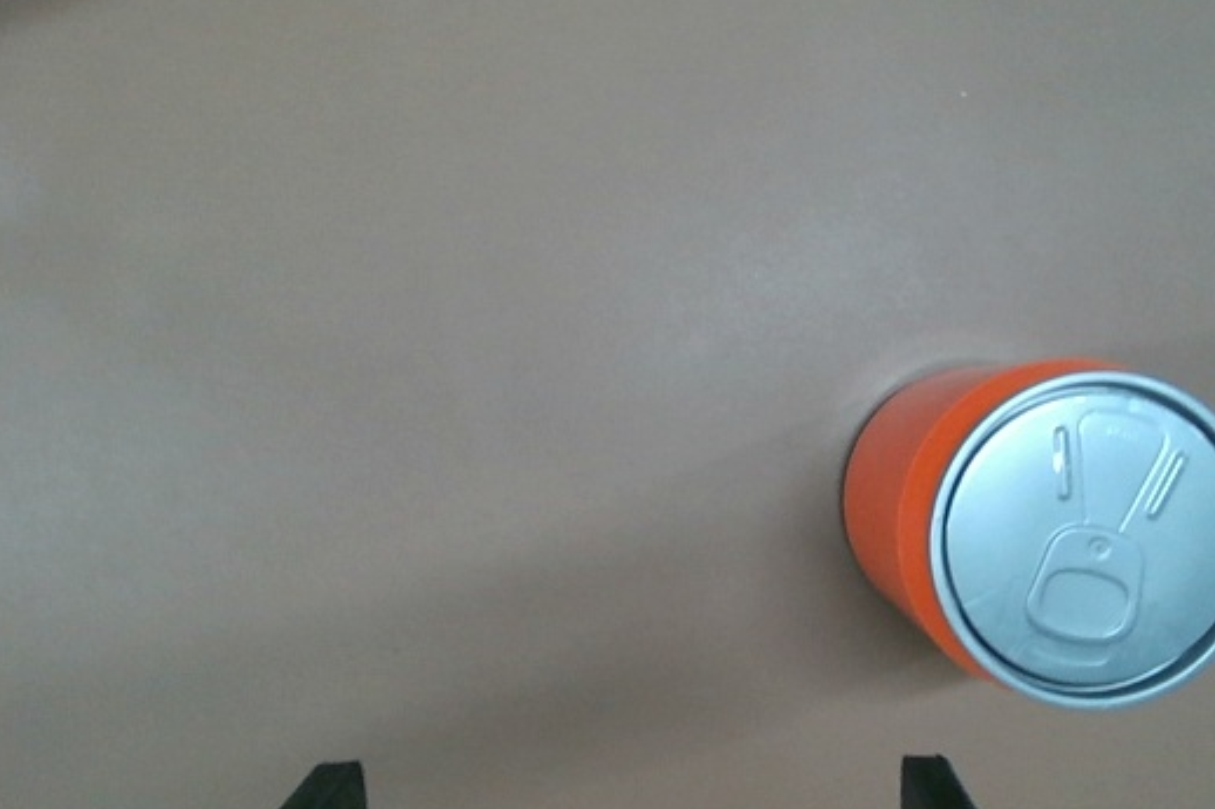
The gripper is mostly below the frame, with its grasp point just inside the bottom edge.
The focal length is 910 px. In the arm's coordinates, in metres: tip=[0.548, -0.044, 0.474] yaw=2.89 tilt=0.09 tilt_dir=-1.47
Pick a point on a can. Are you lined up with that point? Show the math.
Can: at (1054, 556)
Going straight down, the gripper lands at: (694, 502)
Offset right in the picture ≈ 0.185 m
Offset up in the picture ≈ -0.011 m
Picture right, in the arm's axes = (cos(yaw), sin(yaw)) = (cos(2.89), sin(2.89)) = (-0.969, 0.249)
Picture up, in the arm's axes = (-sin(yaw), cos(yaw)) = (-0.249, -0.969)
Move = offset right · picture right + offset up · picture up = 0.185 · (-0.969, 0.249) + (-0.011) · (-0.249, -0.969) = (-0.177, 0.057) m
Goal = tip + move = (0.548, -0.044) + (-0.177, 0.057) = (0.371, 0.013) m
Length of the move = √((-0.177)² + 0.057²) = 0.186 m
Lined up (within 0.02 m)? 0.186 ≥ 0.02, so no
